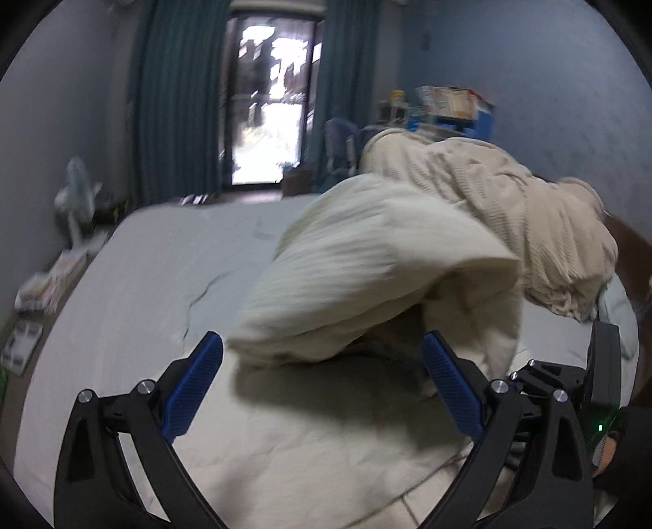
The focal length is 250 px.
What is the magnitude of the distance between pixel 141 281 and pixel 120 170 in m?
2.187

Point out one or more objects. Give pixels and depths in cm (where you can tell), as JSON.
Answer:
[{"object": "lifted cloth", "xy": [367, 268]}, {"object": "crumpled cream blanket", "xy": [530, 219], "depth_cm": 55.0}, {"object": "fan", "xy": [78, 195]}]

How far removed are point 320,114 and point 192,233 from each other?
6.216ft

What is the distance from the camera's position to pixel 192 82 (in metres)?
1.538

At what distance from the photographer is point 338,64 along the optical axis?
5.762 ft

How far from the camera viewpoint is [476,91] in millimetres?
1275

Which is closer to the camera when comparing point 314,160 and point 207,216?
point 207,216

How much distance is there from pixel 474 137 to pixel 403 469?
5.867 feet

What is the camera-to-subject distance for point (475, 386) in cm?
7.0

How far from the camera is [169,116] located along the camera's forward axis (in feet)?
5.326

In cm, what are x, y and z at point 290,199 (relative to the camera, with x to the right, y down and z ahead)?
(-13.9, -27.3, 99.6)

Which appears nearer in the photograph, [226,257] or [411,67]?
[226,257]

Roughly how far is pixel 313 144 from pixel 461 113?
1.344 meters

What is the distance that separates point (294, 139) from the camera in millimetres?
2440

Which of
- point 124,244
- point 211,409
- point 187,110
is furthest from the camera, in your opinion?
point 187,110

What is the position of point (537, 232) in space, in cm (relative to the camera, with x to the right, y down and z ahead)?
(61.6, -9.9, 52.6)

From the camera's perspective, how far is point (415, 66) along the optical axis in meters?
1.782

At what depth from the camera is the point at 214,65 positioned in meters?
1.509
